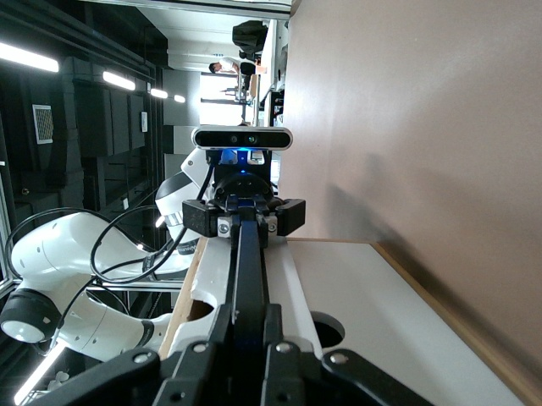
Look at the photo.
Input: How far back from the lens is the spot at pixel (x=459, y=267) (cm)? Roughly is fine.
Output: 25 cm
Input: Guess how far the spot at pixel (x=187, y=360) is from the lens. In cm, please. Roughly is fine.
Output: 11 cm
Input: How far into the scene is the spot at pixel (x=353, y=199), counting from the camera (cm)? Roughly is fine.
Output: 49 cm
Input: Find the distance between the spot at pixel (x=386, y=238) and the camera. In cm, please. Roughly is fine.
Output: 38 cm
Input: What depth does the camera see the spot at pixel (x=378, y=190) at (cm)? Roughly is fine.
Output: 41 cm
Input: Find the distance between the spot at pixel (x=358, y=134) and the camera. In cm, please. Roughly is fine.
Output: 48 cm
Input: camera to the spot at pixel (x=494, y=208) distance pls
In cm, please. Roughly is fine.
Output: 22 cm
